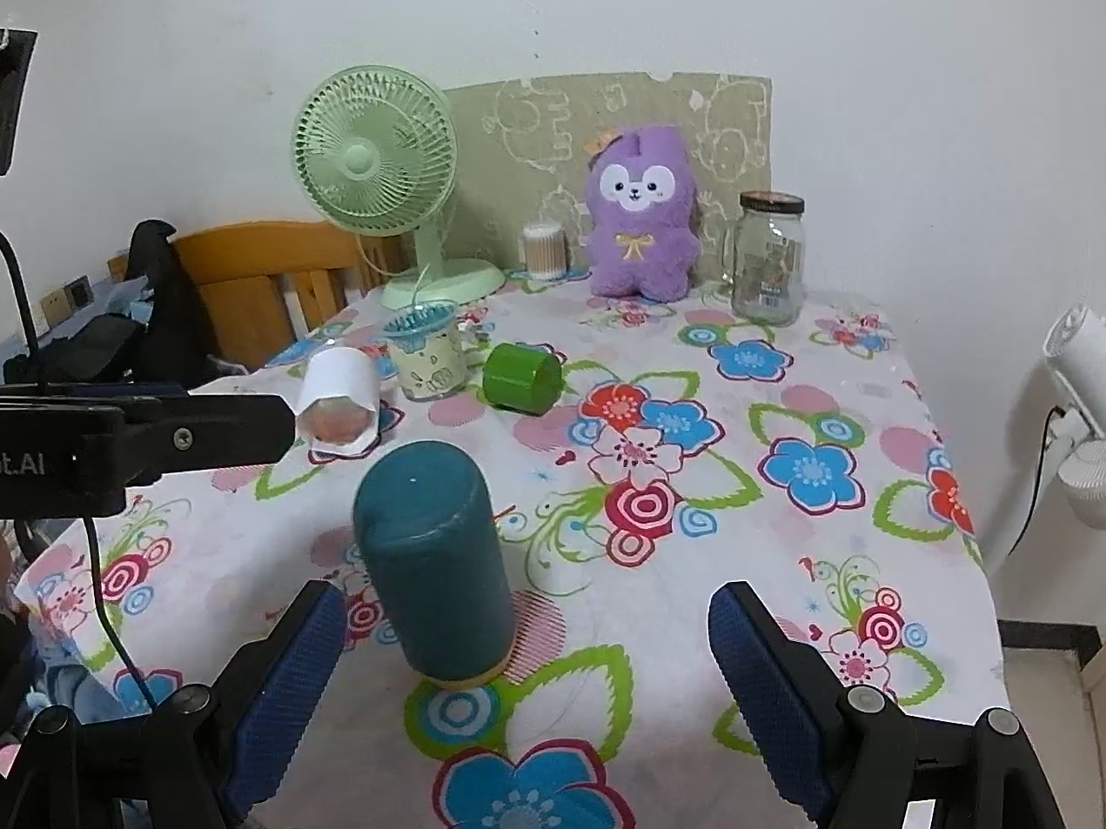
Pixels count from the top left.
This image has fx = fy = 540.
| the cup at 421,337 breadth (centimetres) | 6.4 |
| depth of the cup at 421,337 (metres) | 0.435 |
